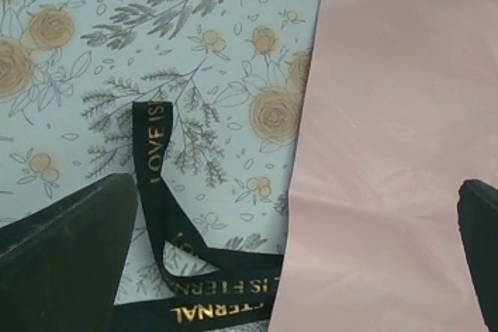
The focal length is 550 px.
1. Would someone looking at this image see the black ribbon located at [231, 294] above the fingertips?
no
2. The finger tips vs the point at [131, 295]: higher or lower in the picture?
higher
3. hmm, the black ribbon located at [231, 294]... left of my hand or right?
left
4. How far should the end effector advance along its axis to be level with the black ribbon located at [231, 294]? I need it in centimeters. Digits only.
5.6
